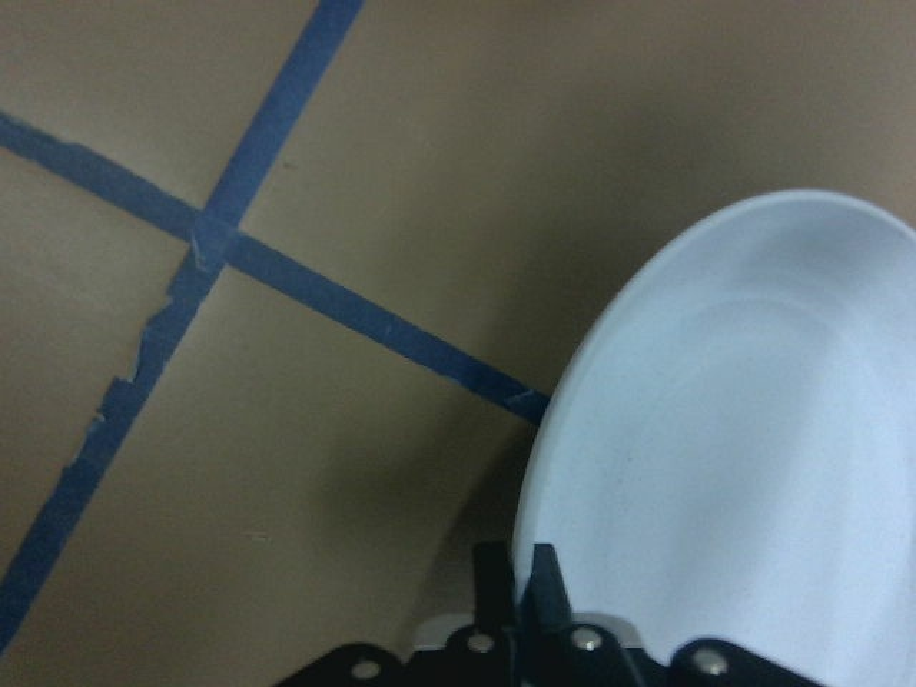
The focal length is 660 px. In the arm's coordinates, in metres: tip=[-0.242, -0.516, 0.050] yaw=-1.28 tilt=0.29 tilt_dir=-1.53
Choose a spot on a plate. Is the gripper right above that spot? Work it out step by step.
Plate: at (720, 490)
Going straight down, the gripper lands at: (458, 504)
Error right in the image: about 0.087 m
Error up in the image: about -0.002 m
Image right, in the arm's axes = (cos(yaw), sin(yaw)) = (cos(-1.28), sin(-1.28)) = (0.287, -0.958)
Image up, in the arm's axes = (-sin(yaw), cos(yaw)) = (0.958, 0.287)
Move = error right * image right + error up * image up = 0.087 * (0.287, -0.958) + (-0.002) * (0.958, 0.287) = (0.023, -0.084) m
Target = tip + move = (-0.242, -0.516) + (0.023, -0.084) = (-0.219, -0.600) m
Length of the move = sqrt(0.023^2 + (-0.084)^2) = 0.087 m
Lined up (within 0.02 m)? 0.087 >= 0.02, so no
